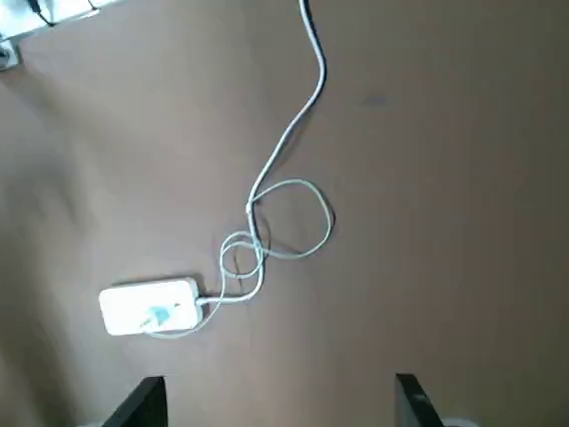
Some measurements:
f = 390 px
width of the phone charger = 9.6 cm
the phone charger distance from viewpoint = 70.1 cm
